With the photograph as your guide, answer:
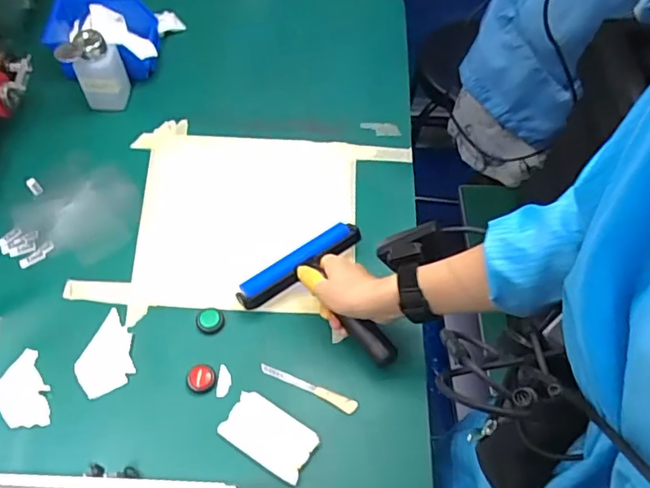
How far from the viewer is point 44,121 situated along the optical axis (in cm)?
72.8

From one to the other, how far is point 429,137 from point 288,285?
110.4 centimetres

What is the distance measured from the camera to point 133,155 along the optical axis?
2.400 ft

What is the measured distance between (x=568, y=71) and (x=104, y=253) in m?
0.636

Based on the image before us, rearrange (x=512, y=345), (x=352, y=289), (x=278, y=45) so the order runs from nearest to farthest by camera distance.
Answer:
(x=512, y=345) < (x=352, y=289) < (x=278, y=45)

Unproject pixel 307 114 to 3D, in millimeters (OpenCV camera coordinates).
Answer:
(-28, -210, 899)

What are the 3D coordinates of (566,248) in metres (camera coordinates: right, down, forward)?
(0.177, 0.004, 0.396)

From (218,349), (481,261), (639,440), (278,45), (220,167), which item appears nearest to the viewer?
(639,440)

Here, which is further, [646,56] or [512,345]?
[646,56]

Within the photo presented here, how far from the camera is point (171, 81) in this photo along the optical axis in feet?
2.734

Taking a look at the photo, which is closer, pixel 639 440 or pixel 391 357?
pixel 639 440

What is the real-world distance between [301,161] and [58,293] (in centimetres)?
36.0

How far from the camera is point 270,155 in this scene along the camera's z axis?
0.766 m

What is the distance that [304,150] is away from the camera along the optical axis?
76.1cm

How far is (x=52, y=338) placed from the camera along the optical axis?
1.931 ft

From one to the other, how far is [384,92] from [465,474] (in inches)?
24.13

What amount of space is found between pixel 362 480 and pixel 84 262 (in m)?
0.409

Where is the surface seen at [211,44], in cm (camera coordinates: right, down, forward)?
(-18.0, -31.5, 87.9)

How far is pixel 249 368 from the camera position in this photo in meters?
0.585

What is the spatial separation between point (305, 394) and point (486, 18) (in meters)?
0.565

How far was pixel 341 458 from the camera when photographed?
0.532m

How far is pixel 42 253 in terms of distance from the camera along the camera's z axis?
0.643 m

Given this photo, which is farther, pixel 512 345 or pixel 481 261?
pixel 481 261
